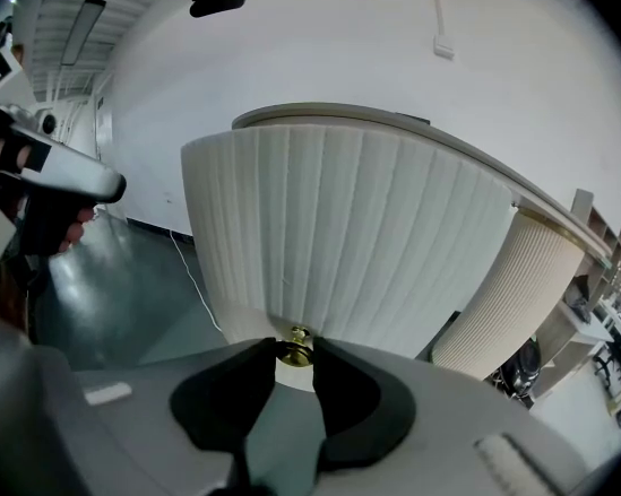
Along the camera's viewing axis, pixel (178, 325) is 65.6 centimeters out.
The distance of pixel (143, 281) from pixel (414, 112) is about 178.5 centimeters.
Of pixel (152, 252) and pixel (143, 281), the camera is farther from pixel (152, 252).
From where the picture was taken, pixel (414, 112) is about 56.6 centimeters away.
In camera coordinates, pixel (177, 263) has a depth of 106.2 centimeters.
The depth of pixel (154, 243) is 126.4 centimeters.
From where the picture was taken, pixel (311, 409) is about 47.2 centimeters away.
